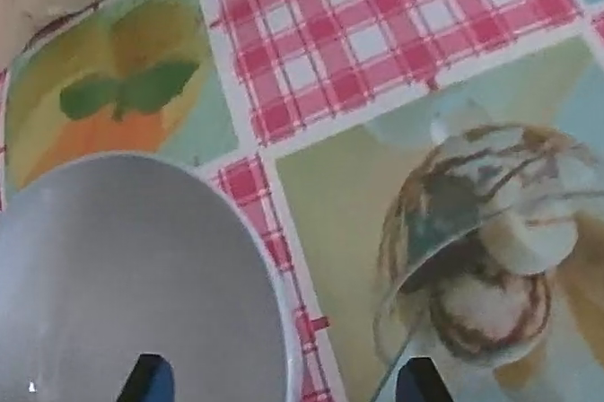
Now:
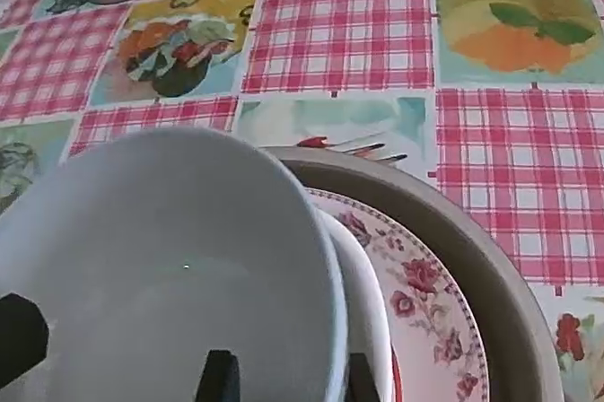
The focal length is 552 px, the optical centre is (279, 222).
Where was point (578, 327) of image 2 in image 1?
out of view
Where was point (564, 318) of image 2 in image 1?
out of view
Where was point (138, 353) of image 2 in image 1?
out of view
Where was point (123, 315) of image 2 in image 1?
out of view
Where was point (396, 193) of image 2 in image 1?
out of view
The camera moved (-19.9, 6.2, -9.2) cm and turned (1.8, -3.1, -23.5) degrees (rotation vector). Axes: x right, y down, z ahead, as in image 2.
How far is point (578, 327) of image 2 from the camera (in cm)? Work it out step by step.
Match in image 1: out of view, so can't triangulate
Depth by eye ≈ 23.1 cm
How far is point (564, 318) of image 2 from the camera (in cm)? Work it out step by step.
Match in image 1: out of view, so can't triangulate
Depth by eye ≈ 23.5 cm
